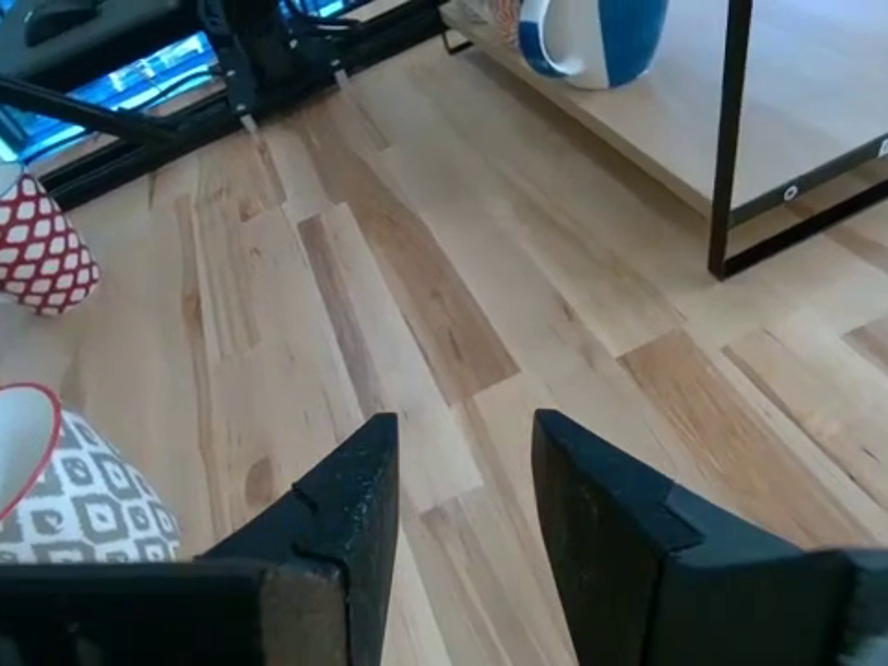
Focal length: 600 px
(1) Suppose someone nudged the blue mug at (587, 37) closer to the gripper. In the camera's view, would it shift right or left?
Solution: left
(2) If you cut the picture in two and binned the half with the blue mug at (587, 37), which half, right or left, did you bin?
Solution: right
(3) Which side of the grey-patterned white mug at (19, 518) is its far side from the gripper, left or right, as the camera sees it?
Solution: left
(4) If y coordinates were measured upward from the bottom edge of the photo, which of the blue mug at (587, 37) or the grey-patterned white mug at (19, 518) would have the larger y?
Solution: the blue mug
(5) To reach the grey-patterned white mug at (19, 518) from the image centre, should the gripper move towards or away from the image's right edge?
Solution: away from
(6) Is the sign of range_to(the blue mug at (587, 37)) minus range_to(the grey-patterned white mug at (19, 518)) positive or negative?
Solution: positive
